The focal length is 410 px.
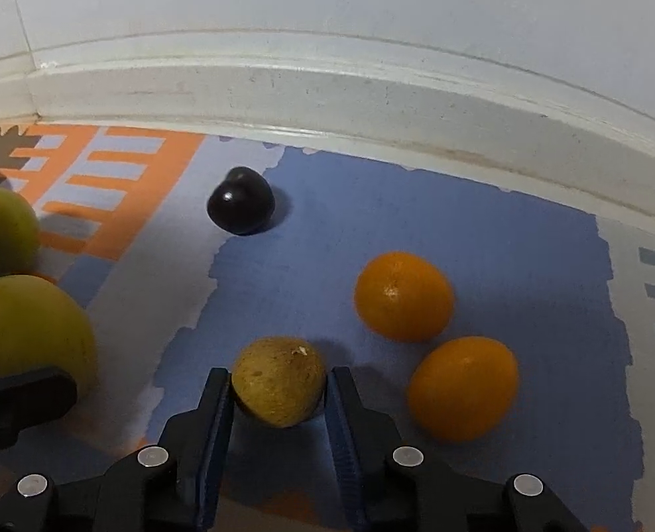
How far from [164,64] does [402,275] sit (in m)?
0.21

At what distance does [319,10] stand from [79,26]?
0.602 ft

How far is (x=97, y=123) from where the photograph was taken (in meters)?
0.25

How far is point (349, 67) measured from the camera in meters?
0.22

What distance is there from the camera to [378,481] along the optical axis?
73mm

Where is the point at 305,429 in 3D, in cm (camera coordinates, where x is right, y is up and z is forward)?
(-0.6, -5.3, 12.6)

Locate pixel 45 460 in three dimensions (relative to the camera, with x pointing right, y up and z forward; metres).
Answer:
(-0.096, -0.069, 0.106)

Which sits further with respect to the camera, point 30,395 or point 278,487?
point 278,487

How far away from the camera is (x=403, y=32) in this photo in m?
0.20

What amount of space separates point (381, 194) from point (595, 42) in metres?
0.16

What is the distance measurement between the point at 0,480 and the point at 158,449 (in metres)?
0.09

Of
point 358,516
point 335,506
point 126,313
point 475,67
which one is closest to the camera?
point 358,516

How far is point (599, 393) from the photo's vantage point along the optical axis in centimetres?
13.6

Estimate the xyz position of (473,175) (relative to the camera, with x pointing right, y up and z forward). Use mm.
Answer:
(86, 52, 224)

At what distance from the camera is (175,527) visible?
0.06m

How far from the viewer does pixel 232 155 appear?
0.726ft

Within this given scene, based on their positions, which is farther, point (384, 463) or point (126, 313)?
point (126, 313)

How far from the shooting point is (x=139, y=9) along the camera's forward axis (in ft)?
0.70

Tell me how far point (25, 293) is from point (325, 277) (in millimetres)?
114

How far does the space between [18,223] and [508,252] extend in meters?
0.23

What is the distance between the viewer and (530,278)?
0.17m

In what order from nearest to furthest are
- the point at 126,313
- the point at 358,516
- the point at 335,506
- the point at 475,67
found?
the point at 358,516
the point at 335,506
the point at 126,313
the point at 475,67

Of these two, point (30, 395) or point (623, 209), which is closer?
point (30, 395)
